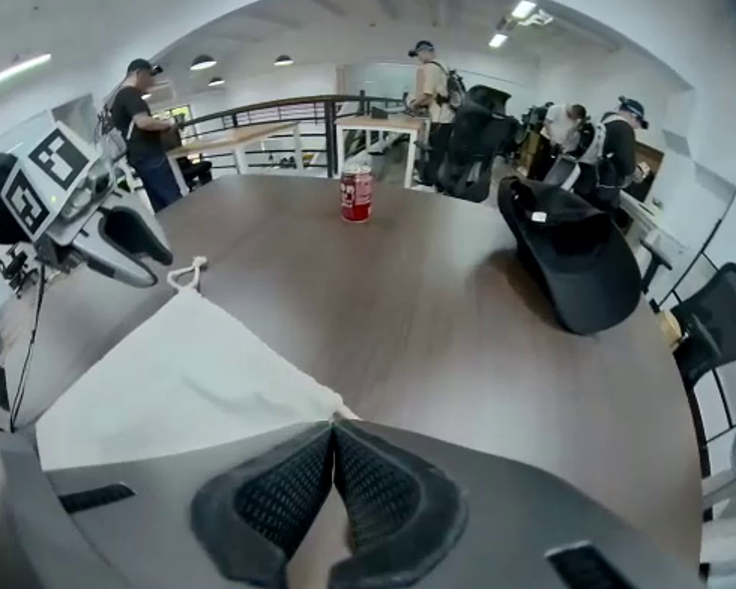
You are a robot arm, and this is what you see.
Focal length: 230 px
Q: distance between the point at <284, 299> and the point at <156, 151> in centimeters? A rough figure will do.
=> Around 203 cm
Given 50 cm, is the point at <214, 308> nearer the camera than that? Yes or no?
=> Yes
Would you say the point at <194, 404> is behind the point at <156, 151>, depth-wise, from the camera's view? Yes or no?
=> No
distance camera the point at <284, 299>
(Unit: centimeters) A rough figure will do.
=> Around 25 cm
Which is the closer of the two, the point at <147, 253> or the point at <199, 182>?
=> The point at <147, 253>
